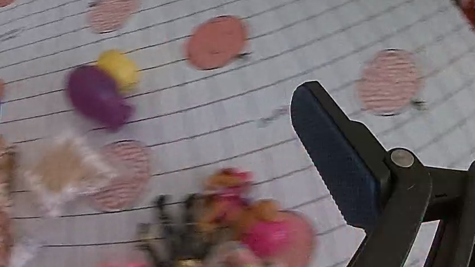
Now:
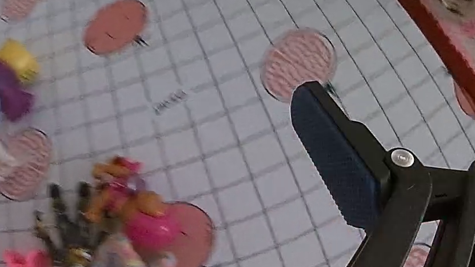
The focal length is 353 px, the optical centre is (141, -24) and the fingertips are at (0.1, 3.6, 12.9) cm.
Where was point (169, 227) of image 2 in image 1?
[284, 233]
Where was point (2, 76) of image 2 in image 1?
[102, 86]
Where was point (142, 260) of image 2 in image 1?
[262, 266]
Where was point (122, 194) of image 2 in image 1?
[234, 203]
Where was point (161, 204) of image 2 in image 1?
[275, 212]
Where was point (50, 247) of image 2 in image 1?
[154, 259]
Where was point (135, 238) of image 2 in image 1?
[252, 245]
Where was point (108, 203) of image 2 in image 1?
[221, 212]
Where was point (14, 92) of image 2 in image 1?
[115, 104]
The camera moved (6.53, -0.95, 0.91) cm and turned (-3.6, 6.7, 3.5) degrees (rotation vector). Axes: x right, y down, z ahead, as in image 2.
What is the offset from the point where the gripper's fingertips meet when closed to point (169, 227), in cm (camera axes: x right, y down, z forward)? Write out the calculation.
Same point in image 1: (284, 233)
Lens distortion: too large to triangulate
Depth by eye ≈ 19.0 cm
Right of the camera ≈ 1.8 cm
Down from the camera ≈ 16.5 cm
From the fingertips = (right, down, depth) - fingertips = (1.8, 16.5, 19.0) - (0.1, 3.6, 12.9) = (1.7, 12.9, 6.1) cm
Between the fingers? no
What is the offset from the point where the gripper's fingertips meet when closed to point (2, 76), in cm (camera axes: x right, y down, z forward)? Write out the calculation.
Same point in image 1: (102, 86)
Lens distortion: too large to triangulate
Depth by eye ≈ 29.2 cm
Right of the camera ≈ -12.6 cm
Down from the camera ≈ 9.0 cm
From the fingertips = (right, down, depth) - fingertips = (-12.6, 9.0, 29.2) - (0.1, 3.6, 12.9) = (-12.7, 5.4, 16.3) cm
Between the fingers? no
